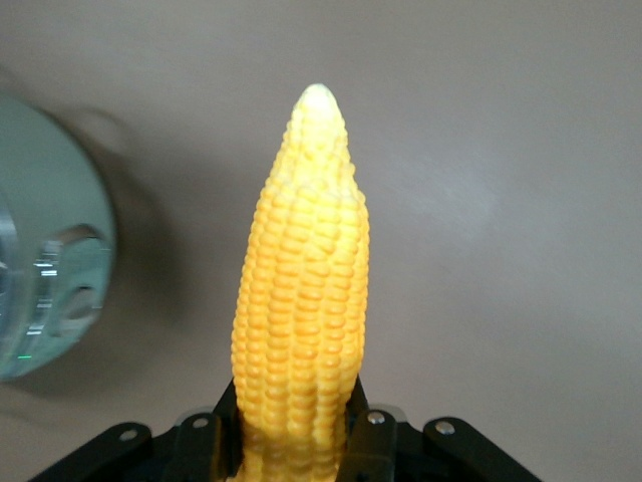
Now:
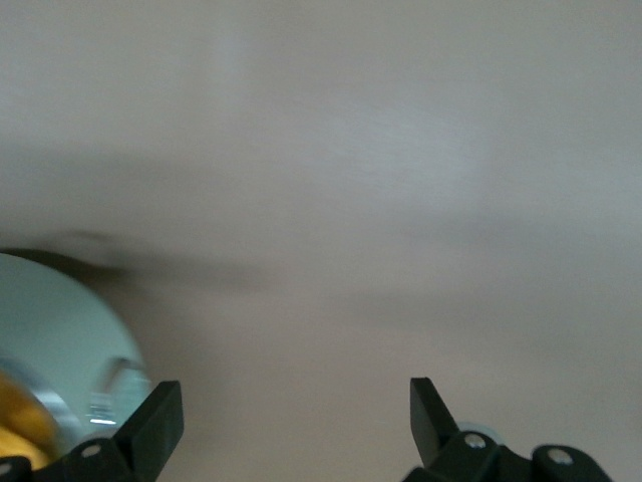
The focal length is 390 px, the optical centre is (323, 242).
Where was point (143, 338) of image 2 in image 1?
[130, 236]
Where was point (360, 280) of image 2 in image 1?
hidden
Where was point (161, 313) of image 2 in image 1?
[153, 216]
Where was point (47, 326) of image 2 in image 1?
[31, 164]
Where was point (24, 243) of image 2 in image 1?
[52, 109]
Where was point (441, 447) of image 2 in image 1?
on the gripper
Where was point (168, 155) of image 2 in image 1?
[204, 61]
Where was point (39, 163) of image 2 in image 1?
[87, 37]
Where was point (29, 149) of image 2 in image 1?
[82, 22]
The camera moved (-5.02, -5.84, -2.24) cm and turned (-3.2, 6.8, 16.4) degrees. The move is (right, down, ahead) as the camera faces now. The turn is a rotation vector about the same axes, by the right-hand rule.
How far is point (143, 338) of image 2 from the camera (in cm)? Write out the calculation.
Match in image 1: (130, 236)
Lens distortion: small
Without the rotation = (130, 236) rotated by (3.2, -6.8, -16.4) degrees = (73, 279)
Shift in x = 73 - 143 = -70 px
Pixels from centre = 73 - 323 = -250 px
Depth = (focal length · move right - pixels from centre · move ahead) / shift = (390 · (-5.02) - (-250) · (-2.24)) / (-70) = (-1957.8 - 560) / (-70) = -2517.8 / (-70) = 36.0 cm
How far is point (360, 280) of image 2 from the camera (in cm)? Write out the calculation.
Match in image 1: hidden, so can't triangulate
Depth by eye ≈ 38.5 cm
